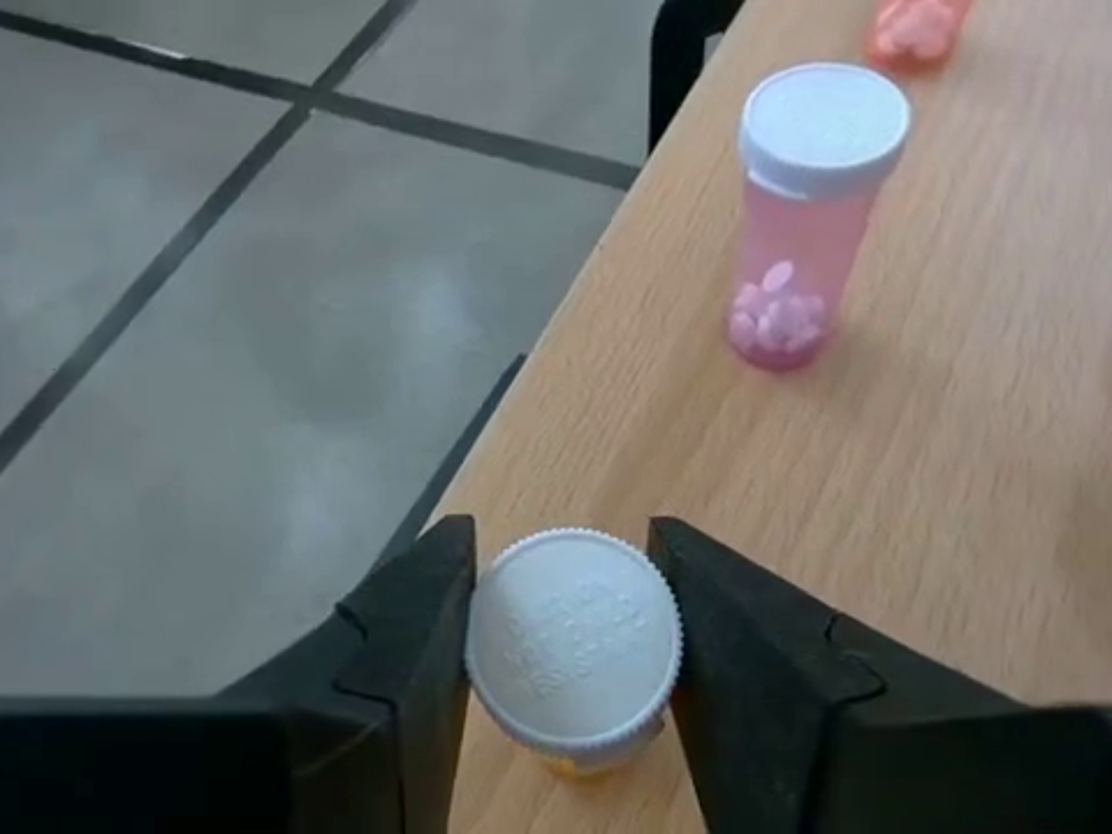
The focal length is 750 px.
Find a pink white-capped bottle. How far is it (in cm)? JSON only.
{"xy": [793, 214], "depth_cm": 12.9}
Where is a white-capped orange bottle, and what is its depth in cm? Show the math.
Pixel: (568, 649)
Opposite edges: (533, 750), (609, 538)
Apparent size = √((609 − 533)² + (750 − 538)²) = 225 px
Real size ≈ 2.5 cm
Distance = focal length × real size ÷ apparent size = 750 × 2.5 ÷ 225 = 8.3 cm
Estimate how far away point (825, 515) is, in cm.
14.4
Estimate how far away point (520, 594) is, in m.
0.09
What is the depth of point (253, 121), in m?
1.80
